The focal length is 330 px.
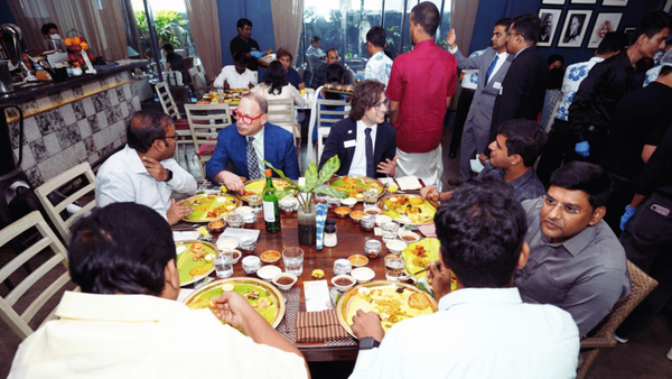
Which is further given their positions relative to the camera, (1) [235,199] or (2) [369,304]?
(1) [235,199]

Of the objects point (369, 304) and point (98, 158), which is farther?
point (98, 158)

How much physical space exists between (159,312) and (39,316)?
9.15 feet

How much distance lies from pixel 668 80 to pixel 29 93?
579cm

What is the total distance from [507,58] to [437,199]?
7.26 feet

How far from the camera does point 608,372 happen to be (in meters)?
2.25

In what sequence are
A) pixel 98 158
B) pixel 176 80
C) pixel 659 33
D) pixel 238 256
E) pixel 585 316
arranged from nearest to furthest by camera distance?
pixel 585 316, pixel 238 256, pixel 659 33, pixel 98 158, pixel 176 80

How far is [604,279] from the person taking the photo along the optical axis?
135cm

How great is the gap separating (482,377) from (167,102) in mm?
6310

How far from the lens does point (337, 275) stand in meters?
1.62

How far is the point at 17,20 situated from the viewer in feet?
24.0

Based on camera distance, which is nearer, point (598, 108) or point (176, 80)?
point (598, 108)

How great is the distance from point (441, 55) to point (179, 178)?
270 centimetres

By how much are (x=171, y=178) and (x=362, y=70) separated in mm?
6875

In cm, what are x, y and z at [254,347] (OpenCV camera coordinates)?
(-24, 46, 96)

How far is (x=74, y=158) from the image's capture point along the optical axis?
4.50m

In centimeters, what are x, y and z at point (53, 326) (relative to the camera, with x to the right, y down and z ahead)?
(-68, 33, 79)

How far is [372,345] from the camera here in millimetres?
1178

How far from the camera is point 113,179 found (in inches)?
82.7

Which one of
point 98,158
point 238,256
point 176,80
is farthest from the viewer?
point 176,80

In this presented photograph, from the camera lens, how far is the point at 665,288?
7.43ft

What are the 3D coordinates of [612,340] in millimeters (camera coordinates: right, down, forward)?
(1278, 697, 1507)

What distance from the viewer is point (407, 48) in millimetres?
8547
